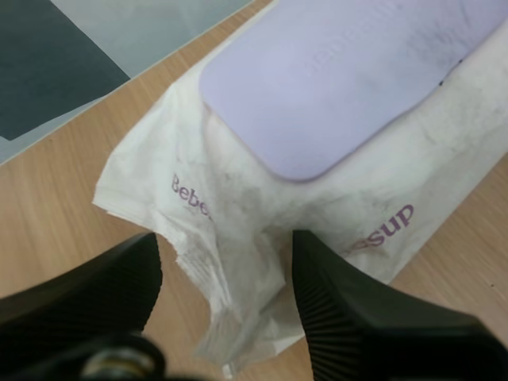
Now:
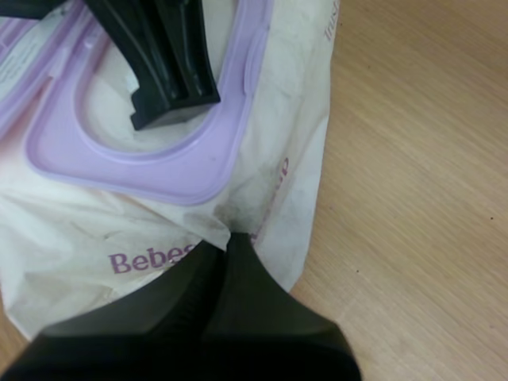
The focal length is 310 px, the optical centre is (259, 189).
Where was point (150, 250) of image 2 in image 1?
moved
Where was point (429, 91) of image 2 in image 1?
out of view
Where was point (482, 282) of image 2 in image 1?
out of view
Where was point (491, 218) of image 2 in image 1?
out of view
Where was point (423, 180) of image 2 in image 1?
out of view
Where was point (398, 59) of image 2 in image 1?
out of view
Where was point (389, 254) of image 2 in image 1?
out of view
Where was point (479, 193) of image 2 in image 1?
out of view
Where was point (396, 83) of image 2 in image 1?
out of view
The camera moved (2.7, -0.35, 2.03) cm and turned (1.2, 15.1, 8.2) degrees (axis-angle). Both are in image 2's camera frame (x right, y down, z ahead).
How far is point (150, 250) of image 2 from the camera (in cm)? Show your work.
Same point in image 1: it moved, so can't triangulate
Depth ≈ 11.5 cm
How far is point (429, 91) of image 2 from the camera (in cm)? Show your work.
Same point in image 1: out of view, so can't triangulate
Depth ≈ 18.2 cm
